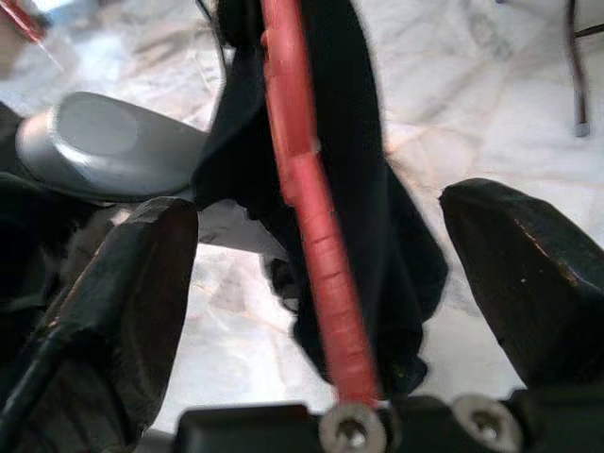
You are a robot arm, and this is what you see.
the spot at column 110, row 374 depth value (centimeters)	6.5
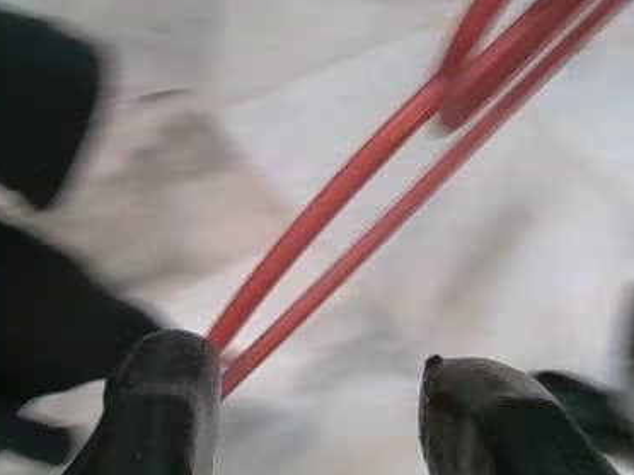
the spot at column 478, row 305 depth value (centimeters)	83.1
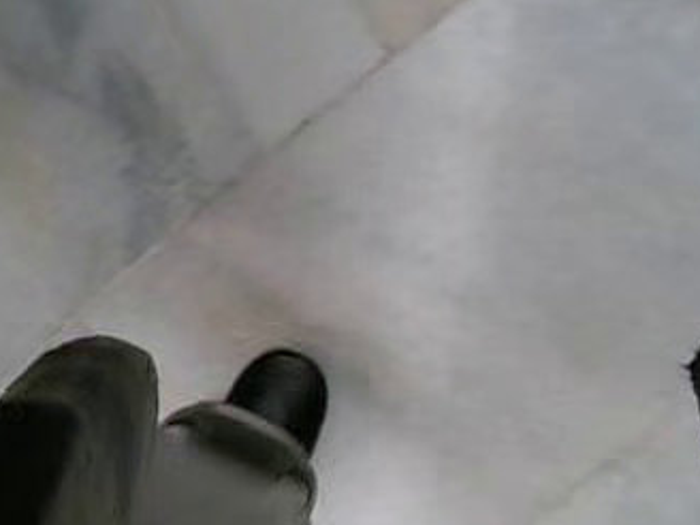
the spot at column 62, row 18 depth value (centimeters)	63.4
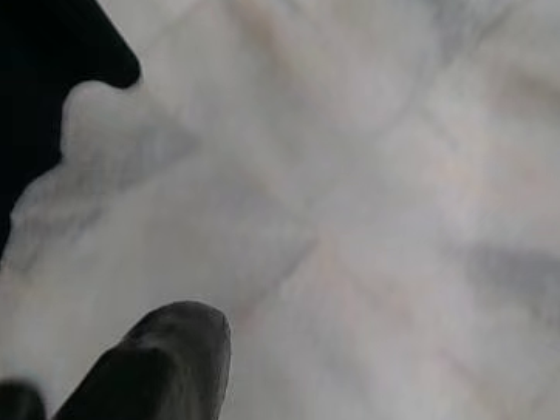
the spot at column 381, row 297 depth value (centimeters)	66.1
